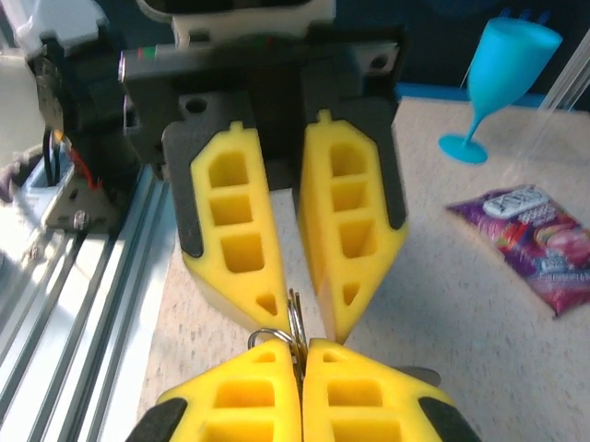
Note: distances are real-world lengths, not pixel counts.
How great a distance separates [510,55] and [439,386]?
0.368m

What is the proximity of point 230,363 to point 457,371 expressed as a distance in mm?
287

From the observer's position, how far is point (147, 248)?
364mm

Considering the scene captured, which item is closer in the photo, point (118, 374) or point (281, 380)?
point (281, 380)

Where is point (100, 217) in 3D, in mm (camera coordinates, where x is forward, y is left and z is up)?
(360, 196, 7)

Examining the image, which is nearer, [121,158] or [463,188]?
[121,158]

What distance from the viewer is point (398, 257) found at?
381 millimetres

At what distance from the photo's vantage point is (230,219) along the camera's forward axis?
0.106 metres

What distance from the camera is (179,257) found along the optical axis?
1.139 feet

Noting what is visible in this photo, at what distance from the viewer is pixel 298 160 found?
13.7 centimetres

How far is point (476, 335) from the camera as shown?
32.8cm

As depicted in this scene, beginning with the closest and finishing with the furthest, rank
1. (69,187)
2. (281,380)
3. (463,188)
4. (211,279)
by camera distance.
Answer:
(281,380), (211,279), (69,187), (463,188)

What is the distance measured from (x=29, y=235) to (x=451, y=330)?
40.9 centimetres

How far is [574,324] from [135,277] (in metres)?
0.426

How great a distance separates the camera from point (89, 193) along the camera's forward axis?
1.242 feet

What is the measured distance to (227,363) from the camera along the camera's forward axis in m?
0.077

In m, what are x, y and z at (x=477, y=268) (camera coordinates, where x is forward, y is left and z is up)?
(0.383, -0.193, -0.047)
